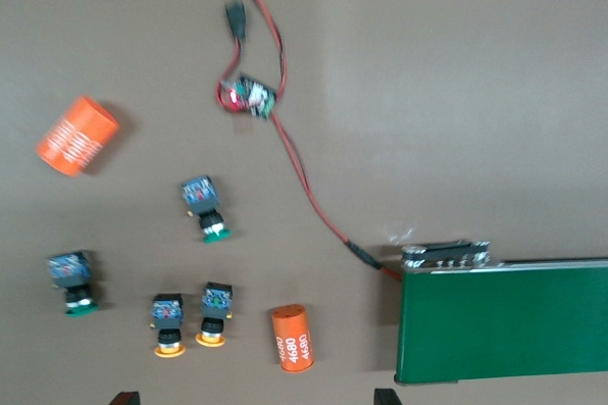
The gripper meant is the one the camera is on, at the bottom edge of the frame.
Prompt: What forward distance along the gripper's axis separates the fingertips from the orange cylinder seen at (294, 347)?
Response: Approx. 33.8 cm.

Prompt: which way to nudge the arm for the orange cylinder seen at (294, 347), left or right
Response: Right, no doubt.

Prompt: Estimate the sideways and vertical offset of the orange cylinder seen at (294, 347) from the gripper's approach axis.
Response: Shift 2.2 cm right and 9.4 cm down.

